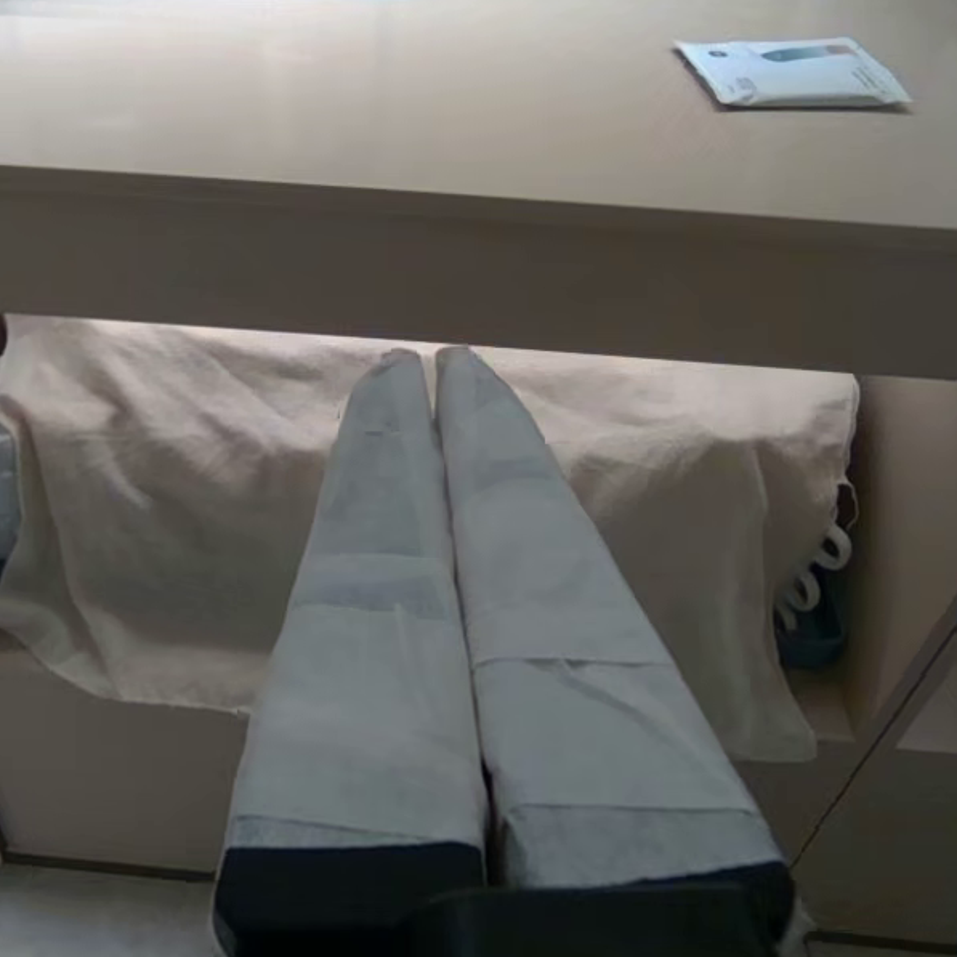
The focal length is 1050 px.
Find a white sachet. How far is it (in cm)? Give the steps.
Position in the image: (813, 72)
Opposite edges: (698, 72), (890, 72)
Apparent span = 890 - 698 = 192 px
True span ~ 12.4 cm
Distance from the camera = focal length * true span / apparent span = 1050 * 12.4 / 192 = 67.8 cm
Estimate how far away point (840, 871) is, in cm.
105.2
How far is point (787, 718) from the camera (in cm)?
89.5
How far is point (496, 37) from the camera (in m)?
0.72
